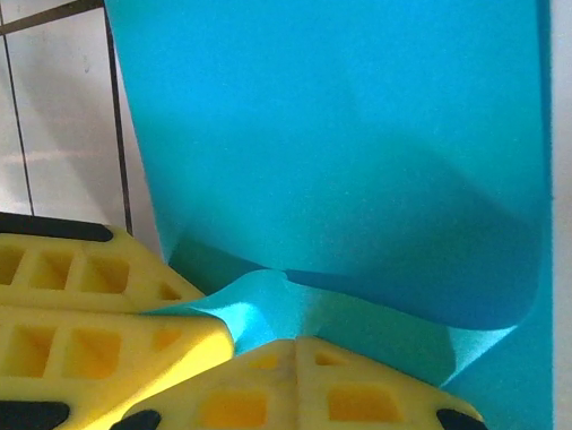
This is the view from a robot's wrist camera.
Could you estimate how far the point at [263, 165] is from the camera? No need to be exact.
Approximately 0.09 m.
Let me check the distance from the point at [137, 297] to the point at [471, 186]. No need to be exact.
Approximately 0.08 m.
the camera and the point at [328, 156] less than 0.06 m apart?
No.
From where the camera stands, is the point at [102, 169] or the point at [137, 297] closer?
The point at [137, 297].
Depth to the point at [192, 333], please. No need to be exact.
Approximately 0.10 m.
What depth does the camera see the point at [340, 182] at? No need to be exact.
Approximately 0.08 m.
